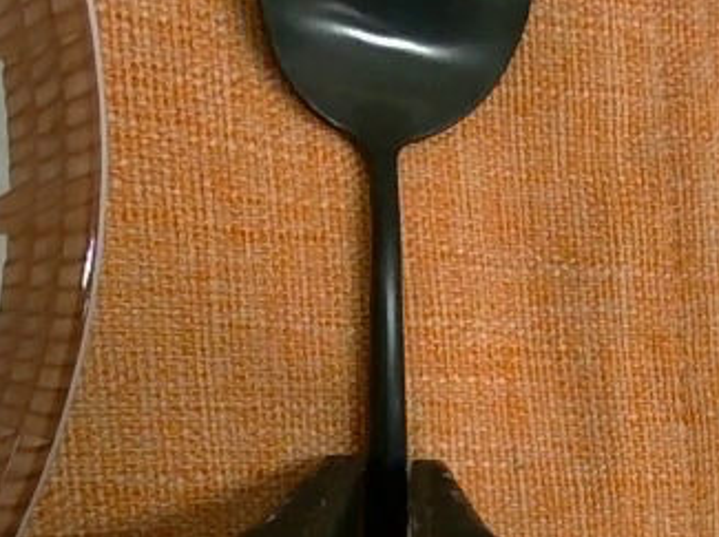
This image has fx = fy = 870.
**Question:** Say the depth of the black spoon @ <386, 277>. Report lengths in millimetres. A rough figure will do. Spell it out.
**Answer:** one hundred forty-eight millimetres

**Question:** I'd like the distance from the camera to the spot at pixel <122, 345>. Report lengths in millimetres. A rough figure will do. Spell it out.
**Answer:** one hundred thirty-seven millimetres

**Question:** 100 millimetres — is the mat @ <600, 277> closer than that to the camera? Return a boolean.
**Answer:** false

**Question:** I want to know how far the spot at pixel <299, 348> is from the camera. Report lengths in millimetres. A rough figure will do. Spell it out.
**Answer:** one hundred forty-six millimetres

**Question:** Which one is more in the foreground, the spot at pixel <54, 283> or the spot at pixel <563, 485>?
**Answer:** the spot at pixel <54, 283>

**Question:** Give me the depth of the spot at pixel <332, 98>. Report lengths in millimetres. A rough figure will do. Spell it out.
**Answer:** one hundred forty-five millimetres

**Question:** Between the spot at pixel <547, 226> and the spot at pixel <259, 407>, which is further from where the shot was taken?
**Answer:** the spot at pixel <547, 226>

